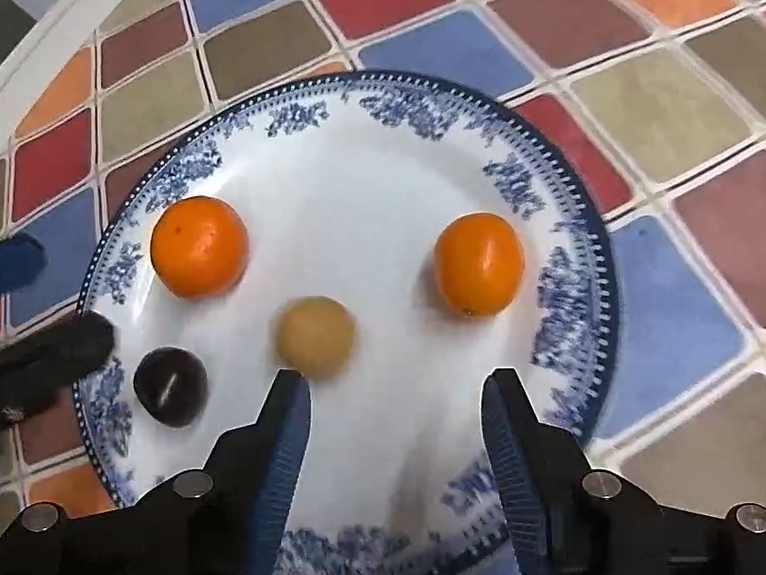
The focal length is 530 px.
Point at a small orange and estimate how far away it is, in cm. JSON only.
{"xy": [198, 248], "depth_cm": 18.4}
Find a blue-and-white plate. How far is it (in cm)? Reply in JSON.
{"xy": [346, 174], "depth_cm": 22.3}
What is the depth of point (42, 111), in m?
0.31
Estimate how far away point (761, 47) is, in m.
0.23
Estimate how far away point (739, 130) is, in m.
0.20
